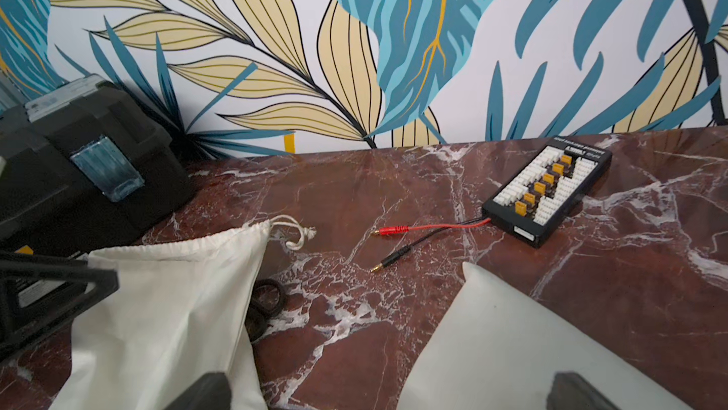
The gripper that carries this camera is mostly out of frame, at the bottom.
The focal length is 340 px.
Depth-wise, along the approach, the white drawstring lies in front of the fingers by 30.2 cm.
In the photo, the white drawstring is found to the left of the gripper.
